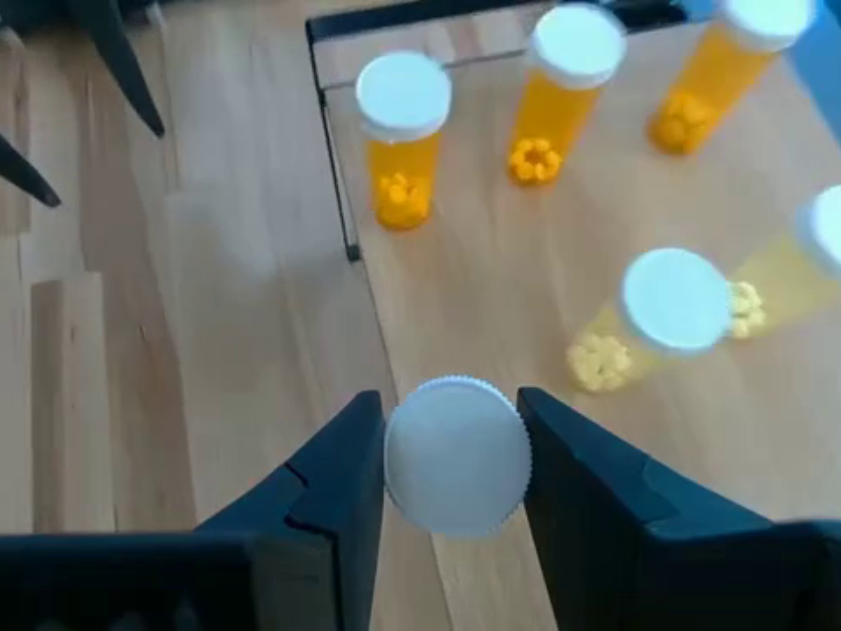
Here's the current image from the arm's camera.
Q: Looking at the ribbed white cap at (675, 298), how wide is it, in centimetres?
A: About 2.6 centimetres.
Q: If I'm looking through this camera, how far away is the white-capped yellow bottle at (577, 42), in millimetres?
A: About 162 millimetres.
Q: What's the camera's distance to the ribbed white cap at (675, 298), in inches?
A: About 5.3 inches.
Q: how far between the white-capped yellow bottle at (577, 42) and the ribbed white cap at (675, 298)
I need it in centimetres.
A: About 8.1 centimetres.
